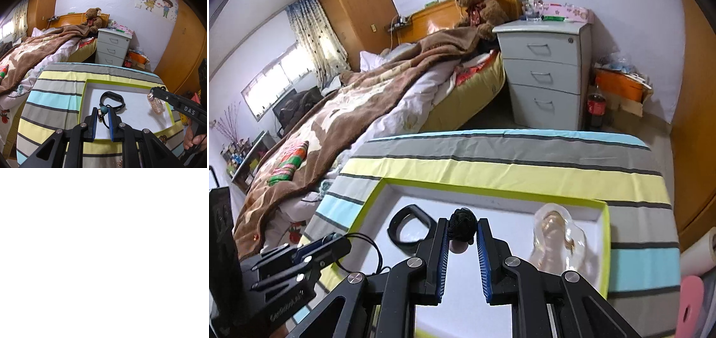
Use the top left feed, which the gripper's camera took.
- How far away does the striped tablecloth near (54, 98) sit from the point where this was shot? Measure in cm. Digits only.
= 19.1
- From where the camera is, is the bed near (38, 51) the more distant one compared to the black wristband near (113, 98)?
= yes
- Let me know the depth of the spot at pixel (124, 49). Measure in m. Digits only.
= 0.827
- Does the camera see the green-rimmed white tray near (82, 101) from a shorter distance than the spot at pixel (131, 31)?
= yes
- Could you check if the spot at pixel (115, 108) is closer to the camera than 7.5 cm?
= no
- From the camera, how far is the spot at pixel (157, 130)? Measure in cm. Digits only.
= 17.0
